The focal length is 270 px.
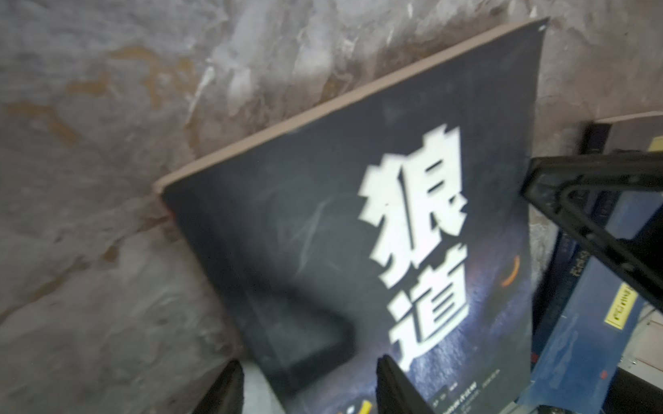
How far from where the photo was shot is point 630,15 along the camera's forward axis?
0.180 meters

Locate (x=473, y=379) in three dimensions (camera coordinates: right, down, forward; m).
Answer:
(0.079, 0.091, 0.156)

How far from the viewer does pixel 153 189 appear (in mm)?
66

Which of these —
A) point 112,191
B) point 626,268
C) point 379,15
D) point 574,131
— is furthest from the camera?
point 574,131

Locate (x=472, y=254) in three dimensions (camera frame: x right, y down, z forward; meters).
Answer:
(0.061, 0.020, 0.124)

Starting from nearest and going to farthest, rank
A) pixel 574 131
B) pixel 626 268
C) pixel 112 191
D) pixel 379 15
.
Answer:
pixel 112 191 → pixel 379 15 → pixel 626 268 → pixel 574 131

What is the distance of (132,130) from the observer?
61mm

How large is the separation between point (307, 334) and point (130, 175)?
6.8 cm

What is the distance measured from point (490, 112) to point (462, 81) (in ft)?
0.068

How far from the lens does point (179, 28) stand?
0.202 ft

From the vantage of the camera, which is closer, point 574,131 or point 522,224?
point 522,224

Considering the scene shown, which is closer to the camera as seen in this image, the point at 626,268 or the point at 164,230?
the point at 164,230

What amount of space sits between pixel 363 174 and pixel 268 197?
2.9cm

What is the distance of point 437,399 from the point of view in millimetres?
143

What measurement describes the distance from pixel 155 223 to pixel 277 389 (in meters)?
0.065

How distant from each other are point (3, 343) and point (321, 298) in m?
0.079

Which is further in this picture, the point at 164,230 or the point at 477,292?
the point at 477,292

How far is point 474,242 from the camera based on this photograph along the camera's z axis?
0.122 meters

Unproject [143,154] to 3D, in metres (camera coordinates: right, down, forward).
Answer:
(-0.046, -0.012, 0.063)

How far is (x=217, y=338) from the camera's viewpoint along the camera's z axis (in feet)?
0.276

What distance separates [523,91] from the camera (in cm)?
10.9

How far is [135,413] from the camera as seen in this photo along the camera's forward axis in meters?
0.075

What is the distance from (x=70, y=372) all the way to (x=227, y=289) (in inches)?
1.76
